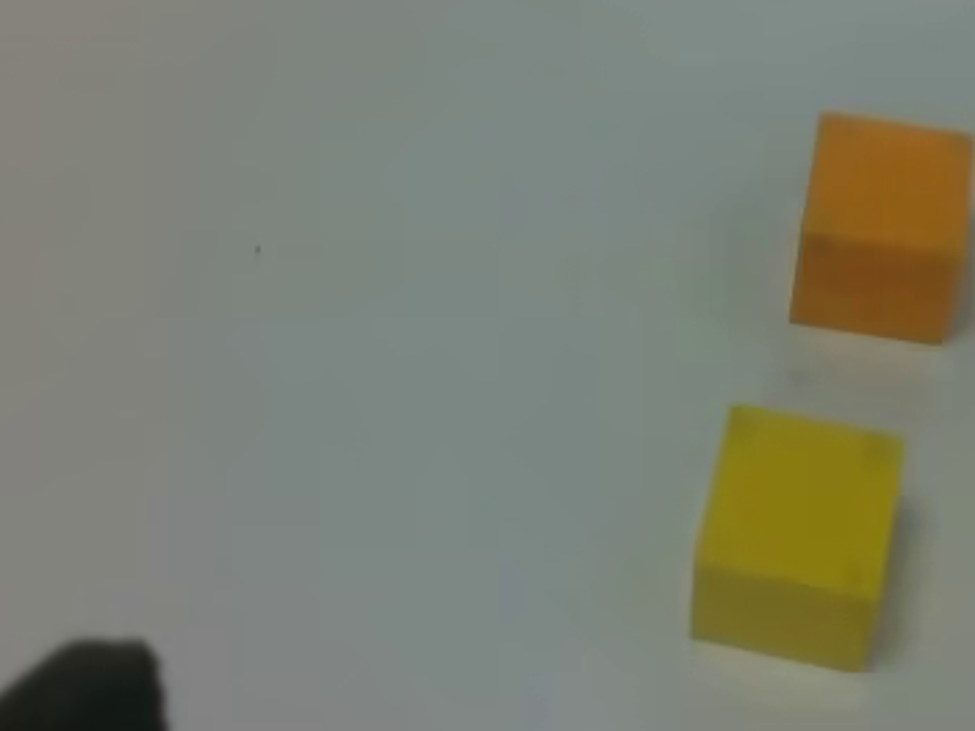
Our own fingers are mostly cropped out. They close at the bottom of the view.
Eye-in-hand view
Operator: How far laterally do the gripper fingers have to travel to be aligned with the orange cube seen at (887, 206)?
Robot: 5.8 centimetres to the right
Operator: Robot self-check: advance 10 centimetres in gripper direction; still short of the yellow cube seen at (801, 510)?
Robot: yes
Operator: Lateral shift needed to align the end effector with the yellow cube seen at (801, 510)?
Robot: 3.0 centimetres to the right
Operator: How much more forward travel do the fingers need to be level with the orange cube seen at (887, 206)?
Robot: around 29.2 centimetres
